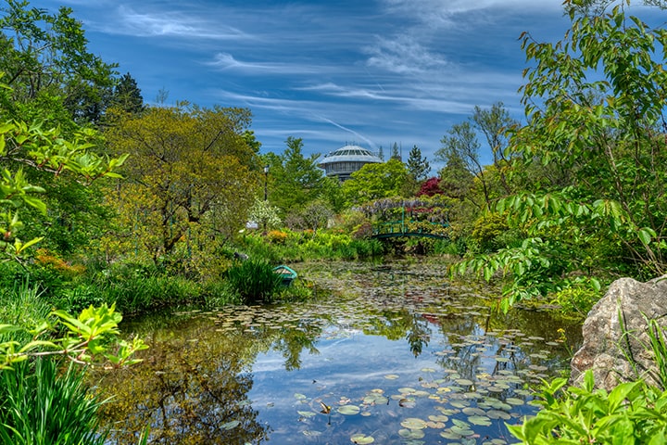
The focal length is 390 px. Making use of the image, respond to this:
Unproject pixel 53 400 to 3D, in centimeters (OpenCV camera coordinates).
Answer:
(-168, 107, 236)

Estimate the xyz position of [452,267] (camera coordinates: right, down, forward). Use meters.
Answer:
(0.80, 0.30, 2.62)

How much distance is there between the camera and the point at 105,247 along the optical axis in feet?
26.2

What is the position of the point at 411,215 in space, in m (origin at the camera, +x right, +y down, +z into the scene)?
(4.63, -0.41, 23.25)

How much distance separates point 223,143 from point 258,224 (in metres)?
10.9

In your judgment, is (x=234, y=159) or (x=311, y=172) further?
(x=311, y=172)

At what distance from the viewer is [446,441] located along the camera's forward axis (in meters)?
2.89

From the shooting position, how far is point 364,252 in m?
20.6

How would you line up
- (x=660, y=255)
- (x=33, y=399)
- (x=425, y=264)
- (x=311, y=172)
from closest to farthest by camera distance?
(x=33, y=399)
(x=660, y=255)
(x=425, y=264)
(x=311, y=172)

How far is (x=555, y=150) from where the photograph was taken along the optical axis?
118 inches

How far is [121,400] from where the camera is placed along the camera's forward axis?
3.58 metres

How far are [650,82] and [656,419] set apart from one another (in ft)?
9.18

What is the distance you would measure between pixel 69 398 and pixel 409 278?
1050 cm

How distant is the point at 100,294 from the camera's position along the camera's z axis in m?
6.35

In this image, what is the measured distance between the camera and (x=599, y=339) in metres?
2.79

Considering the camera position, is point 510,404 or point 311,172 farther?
point 311,172

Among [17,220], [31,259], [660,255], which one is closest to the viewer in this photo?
[17,220]

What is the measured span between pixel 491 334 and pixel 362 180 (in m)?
28.7

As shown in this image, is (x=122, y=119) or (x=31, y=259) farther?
(x=122, y=119)

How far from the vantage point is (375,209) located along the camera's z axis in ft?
81.3

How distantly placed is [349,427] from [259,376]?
5.05 ft

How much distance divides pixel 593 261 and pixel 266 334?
174 inches

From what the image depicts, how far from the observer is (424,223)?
70.9 ft
